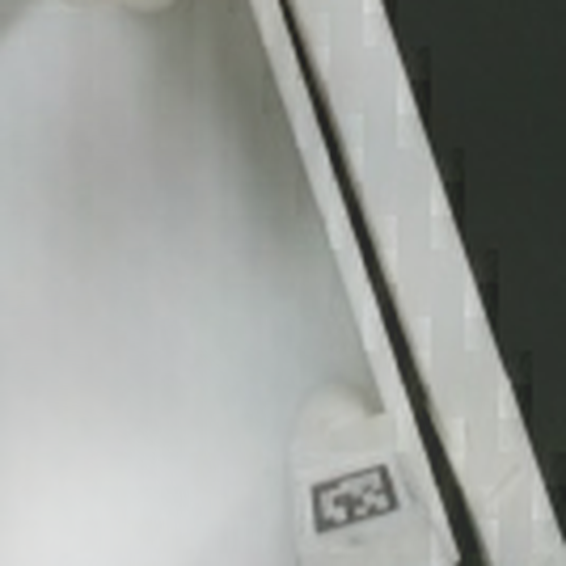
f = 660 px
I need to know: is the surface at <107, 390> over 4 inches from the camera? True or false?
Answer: true
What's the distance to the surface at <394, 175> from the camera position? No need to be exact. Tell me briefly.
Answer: About 7 inches.
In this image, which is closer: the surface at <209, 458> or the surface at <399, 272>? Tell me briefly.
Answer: The surface at <399, 272>, I think.
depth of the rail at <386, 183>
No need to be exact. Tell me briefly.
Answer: 7 inches.
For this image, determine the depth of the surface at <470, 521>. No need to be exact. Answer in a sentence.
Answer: Its depth is about 8 inches.
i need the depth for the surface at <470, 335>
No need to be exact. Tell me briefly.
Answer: Approximately 7 inches.
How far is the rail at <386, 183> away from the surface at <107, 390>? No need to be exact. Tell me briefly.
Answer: Just about 4 inches.
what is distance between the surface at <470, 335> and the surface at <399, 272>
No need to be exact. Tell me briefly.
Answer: 1 inch or so.
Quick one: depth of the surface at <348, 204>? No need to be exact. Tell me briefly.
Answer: Approximately 8 inches.
